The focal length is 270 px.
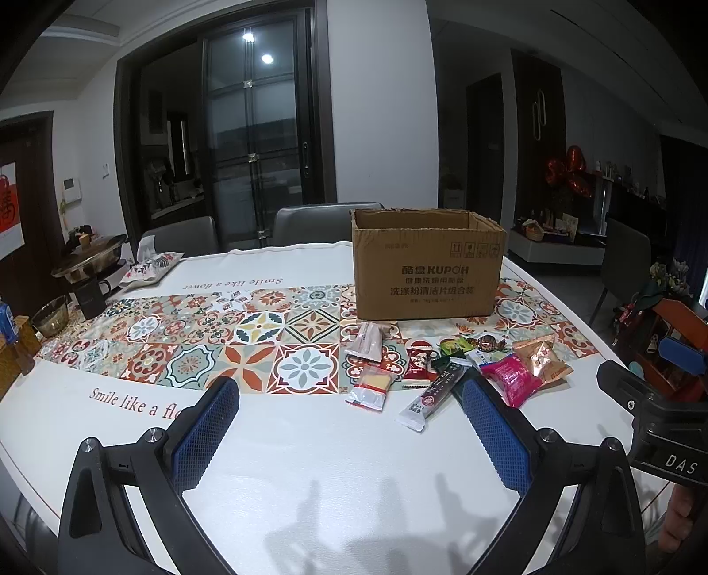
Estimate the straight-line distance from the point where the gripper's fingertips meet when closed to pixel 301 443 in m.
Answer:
0.17

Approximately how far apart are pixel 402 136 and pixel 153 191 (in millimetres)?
2586

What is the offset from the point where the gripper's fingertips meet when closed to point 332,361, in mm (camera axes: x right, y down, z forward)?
(-24, 46, 223)

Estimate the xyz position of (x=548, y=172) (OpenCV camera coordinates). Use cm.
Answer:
(190.3, -123.7, 189.1)

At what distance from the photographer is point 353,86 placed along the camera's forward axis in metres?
1.13

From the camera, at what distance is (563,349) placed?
32.4 cm

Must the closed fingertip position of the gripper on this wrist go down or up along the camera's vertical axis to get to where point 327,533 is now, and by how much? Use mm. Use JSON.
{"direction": "down", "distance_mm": 156}

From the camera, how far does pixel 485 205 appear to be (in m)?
2.82

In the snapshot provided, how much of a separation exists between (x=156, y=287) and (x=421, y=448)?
733 mm

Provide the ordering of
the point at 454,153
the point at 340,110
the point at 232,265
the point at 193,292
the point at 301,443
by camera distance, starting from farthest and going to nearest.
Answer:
the point at 454,153 > the point at 340,110 > the point at 232,265 > the point at 193,292 > the point at 301,443

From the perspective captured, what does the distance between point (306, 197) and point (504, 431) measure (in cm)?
162.6

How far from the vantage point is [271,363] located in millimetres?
353

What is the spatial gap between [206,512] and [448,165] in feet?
13.46

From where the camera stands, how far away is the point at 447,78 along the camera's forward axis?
8.291 feet

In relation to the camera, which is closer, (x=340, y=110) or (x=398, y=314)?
(x=398, y=314)

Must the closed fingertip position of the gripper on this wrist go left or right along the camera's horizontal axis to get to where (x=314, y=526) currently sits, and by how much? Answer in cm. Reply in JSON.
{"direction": "left", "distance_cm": 3.0}

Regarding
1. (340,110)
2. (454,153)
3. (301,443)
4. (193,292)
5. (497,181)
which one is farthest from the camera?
(454,153)

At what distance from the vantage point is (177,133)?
2.63m

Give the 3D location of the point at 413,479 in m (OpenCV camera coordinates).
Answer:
(0.057, 0.162, 0.203)

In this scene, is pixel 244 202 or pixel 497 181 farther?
pixel 497 181

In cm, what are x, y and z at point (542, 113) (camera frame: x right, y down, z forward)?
(177.8, -173.7, 158.8)

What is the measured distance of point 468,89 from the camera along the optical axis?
2443 mm

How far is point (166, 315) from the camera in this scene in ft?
1.56

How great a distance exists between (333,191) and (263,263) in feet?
3.00

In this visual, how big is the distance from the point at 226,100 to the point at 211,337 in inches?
63.11

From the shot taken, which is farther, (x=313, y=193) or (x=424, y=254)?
(x=313, y=193)

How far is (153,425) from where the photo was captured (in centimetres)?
24.4
